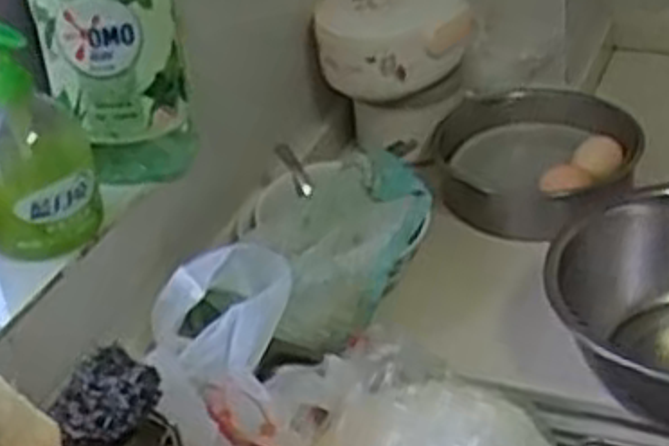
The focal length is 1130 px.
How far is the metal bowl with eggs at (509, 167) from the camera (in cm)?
115.2
